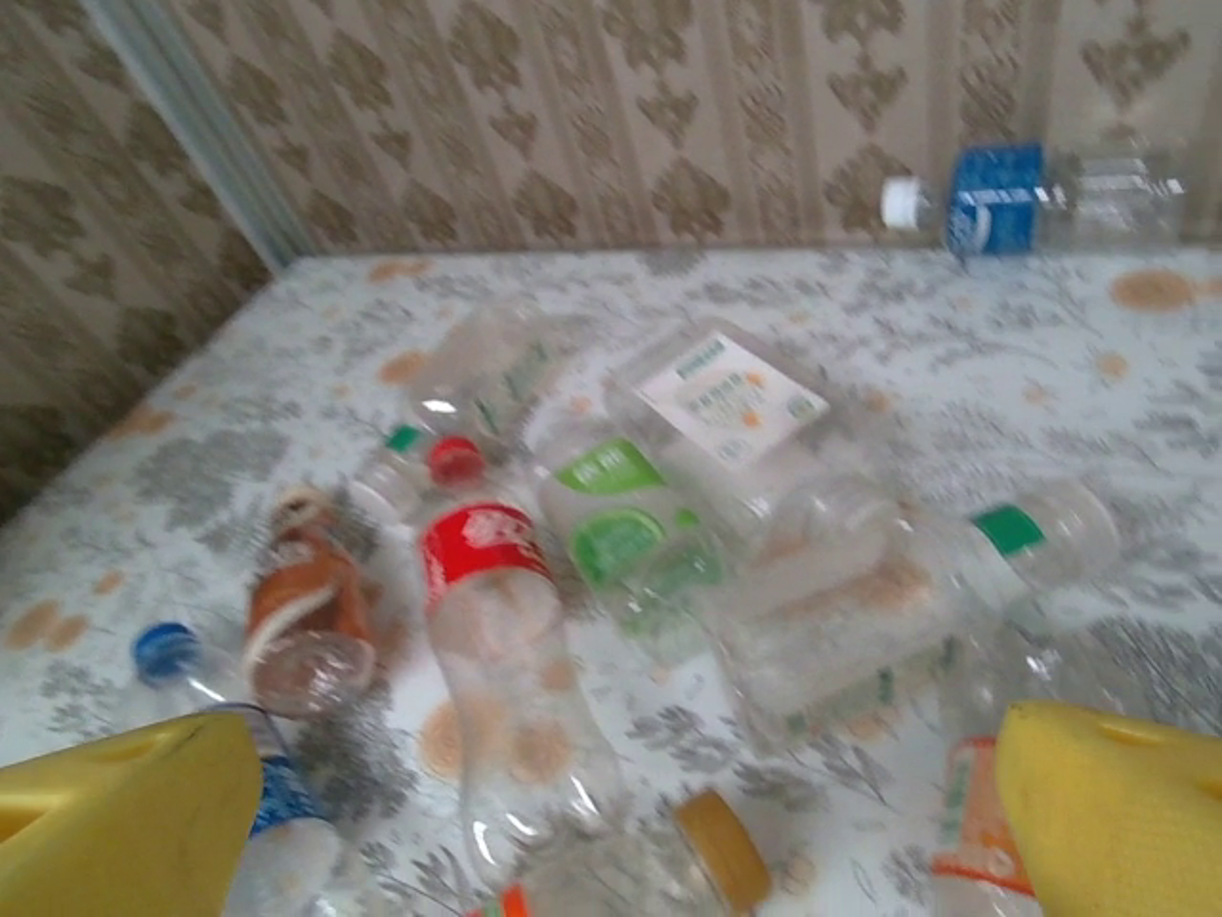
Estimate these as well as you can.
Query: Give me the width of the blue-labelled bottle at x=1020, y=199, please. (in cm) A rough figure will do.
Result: Roughly 6 centimeters
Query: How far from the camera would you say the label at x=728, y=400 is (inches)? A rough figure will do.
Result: Roughly 15 inches
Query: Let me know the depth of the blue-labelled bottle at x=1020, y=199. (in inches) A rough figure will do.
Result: Roughly 17 inches
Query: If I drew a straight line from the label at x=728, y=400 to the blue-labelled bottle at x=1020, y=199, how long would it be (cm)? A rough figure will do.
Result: Roughly 22 centimeters
